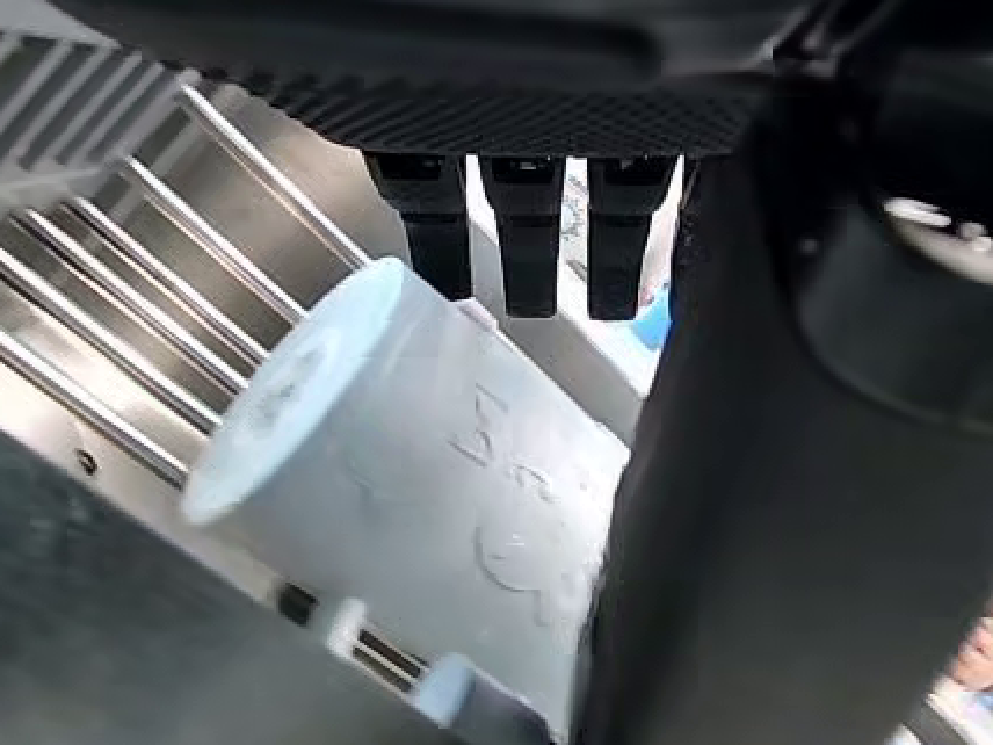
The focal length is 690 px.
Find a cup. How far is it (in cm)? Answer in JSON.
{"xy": [390, 463], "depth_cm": 11.4}
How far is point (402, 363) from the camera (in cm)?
11.7
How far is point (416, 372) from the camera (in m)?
0.119
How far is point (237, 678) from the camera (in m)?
0.097
